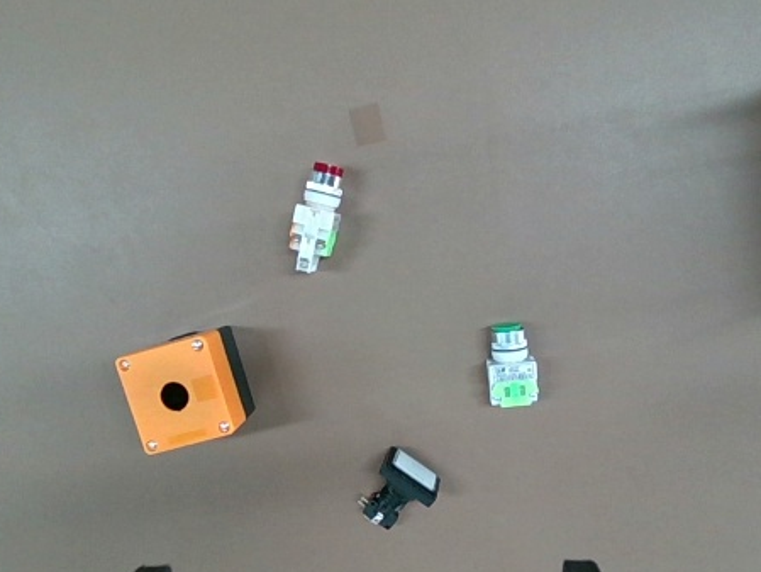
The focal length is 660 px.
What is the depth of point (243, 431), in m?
0.550
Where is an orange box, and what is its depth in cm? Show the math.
Pixel: (188, 389)
Opposite edges: (130, 411), (244, 372)
Size in pixels = sqrt((244 - 130)**2 + (411 - 372)**2) = 120 px
Actual size ~ 8.8 cm
Depth = focal length * actual size / size in pixels = 660 * 8.8 / 120 = 48.4 cm
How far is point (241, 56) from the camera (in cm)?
50.5
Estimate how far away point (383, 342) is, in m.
0.536
